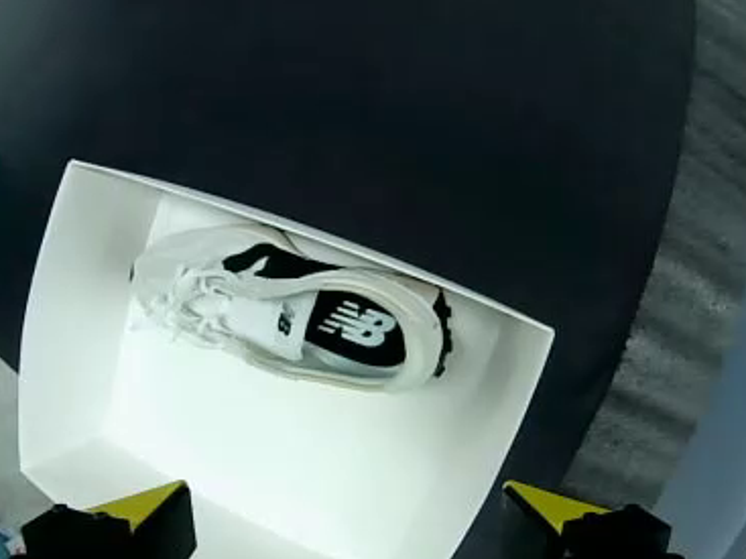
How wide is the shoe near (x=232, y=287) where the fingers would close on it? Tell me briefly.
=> I'd put it at 3.4 inches.
